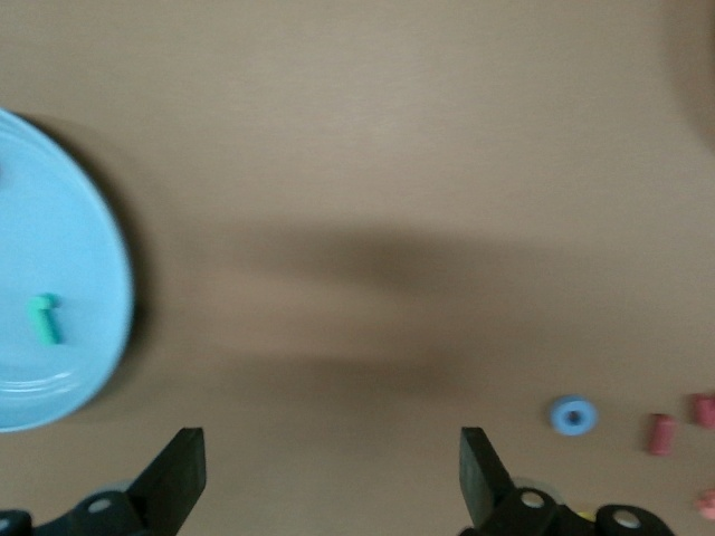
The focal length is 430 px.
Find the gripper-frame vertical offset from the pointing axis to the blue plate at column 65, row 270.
up: 5.5 cm
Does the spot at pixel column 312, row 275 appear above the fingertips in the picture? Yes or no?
yes
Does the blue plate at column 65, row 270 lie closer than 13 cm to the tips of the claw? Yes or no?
no
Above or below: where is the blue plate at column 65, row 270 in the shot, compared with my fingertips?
above
